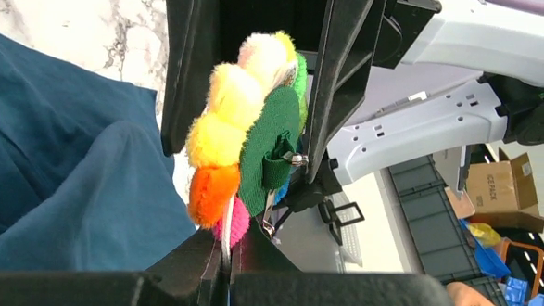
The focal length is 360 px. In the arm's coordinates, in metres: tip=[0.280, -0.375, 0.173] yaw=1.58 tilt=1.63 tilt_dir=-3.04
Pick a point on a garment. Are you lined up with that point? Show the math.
Garment: at (63, 184)
Going straight down, the gripper lands at: (234, 210)
Error right in the image ≈ -0.041 m
Error up in the image ≈ 0.011 m
Image right, in the arm's axes = (cos(yaw), sin(yaw)) = (cos(1.58), sin(1.58)) = (-0.009, 1.000)
Image up, in the arm's axes = (-sin(yaw), cos(yaw)) = (-1.000, -0.009)
Move = error right × image right + error up × image up = -0.041 × (-0.009, 1.000) + 0.011 × (-1.000, -0.009) = (-0.011, -0.041) m
Goal = tip + move = (0.280, -0.375) + (-0.011, -0.041) = (0.269, -0.416) m
Distance to move = √((-0.011)² + (-0.041)²) = 0.042 m
Lined up (within 0.02 m)? 0.042 ≥ 0.02, so no
